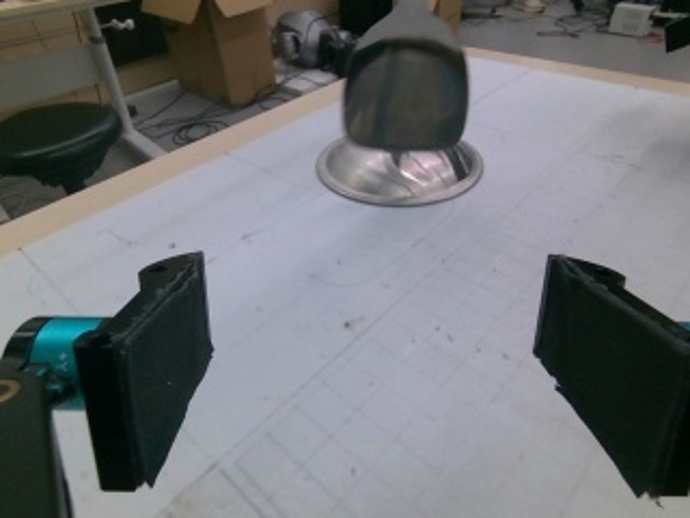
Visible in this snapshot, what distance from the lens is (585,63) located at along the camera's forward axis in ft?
8.500

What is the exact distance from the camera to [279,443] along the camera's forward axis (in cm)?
22.1

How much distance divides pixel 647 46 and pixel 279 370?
11.043 feet

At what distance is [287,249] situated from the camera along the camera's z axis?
33.7cm

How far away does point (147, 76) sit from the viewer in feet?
7.888

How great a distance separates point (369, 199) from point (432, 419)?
19.7cm

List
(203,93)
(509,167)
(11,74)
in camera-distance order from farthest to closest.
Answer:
1. (203,93)
2. (11,74)
3. (509,167)

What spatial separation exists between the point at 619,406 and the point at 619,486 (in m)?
0.160

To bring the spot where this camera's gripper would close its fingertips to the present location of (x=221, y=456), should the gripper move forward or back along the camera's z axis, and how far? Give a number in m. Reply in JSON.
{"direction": "forward", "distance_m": 0.102}

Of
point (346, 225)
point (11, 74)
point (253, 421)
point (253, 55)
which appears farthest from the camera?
point (253, 55)

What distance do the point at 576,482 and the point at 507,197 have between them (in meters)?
0.230

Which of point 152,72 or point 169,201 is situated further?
point 152,72

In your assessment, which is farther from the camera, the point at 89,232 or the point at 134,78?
the point at 134,78

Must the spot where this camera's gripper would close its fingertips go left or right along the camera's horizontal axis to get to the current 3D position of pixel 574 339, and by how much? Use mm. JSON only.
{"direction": "right", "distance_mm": 39}

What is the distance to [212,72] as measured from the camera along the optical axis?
7.044ft

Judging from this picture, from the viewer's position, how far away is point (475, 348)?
262mm

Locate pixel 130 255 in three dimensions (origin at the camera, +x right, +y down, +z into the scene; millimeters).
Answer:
(-157, -2, 337)

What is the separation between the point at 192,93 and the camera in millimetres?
2373

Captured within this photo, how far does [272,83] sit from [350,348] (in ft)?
7.409

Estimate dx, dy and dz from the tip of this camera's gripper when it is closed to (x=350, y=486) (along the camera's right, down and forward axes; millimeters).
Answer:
(-3, 92, 91)

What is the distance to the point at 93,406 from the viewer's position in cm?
6.8

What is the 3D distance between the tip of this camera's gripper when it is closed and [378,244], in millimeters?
225

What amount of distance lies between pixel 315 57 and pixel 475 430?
248.4cm

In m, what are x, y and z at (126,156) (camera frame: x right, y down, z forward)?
(-0.876, -0.410, 1.835)

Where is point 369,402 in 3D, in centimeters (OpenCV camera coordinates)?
(1.2, 7.2, 23.7)

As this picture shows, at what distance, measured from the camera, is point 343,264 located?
0.323 m

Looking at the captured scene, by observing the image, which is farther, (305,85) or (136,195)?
(305,85)
